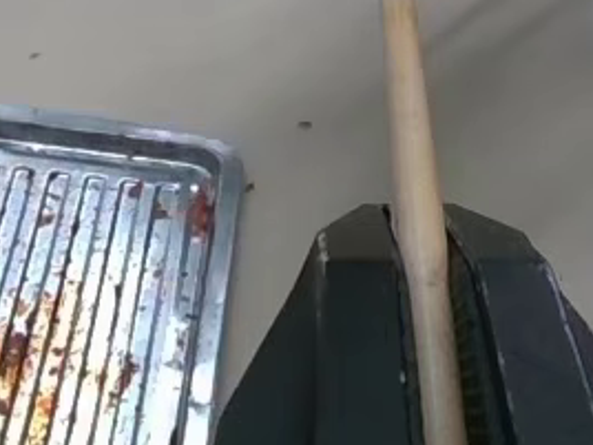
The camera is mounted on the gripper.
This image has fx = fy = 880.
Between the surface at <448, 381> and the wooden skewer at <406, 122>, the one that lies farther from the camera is the wooden skewer at <406, 122>.
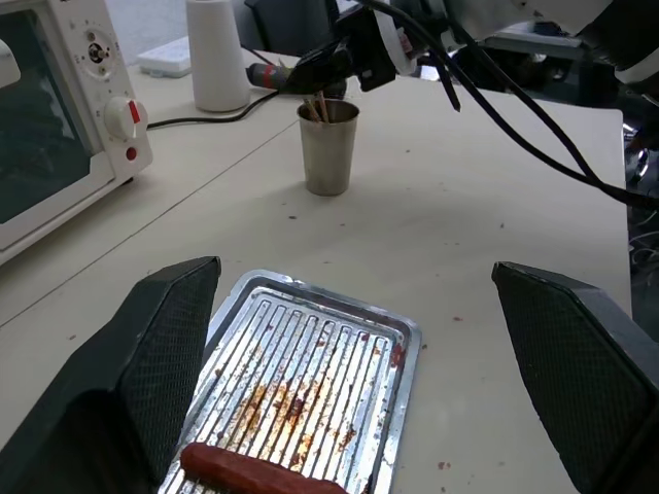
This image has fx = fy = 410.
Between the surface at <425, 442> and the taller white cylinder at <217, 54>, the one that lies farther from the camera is the taller white cylinder at <217, 54>.
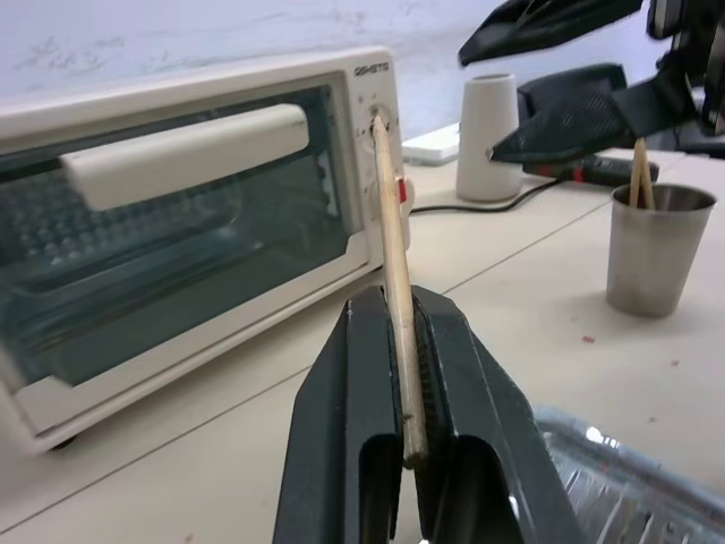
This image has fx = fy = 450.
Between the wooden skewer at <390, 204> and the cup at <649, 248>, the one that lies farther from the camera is the cup.
